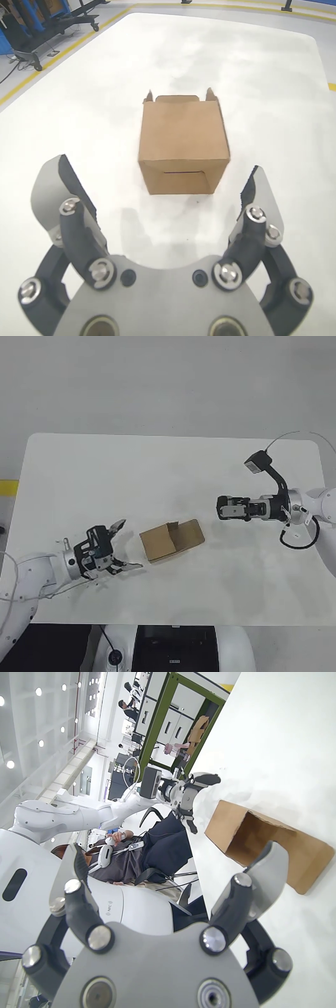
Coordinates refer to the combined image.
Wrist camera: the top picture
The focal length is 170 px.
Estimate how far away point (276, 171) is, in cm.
22.1
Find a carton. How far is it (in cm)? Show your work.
Location: (181, 146)
Endpoints: (139, 141), (227, 141)
Span in the image = 227 − 139 = 88 px
True span ≈ 8.0 cm
Distance = focal length × true span ÷ span in the image = 170 × 8.0 ÷ 88 = 15.5 cm
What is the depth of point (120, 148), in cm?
25.4
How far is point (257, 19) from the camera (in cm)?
197.4
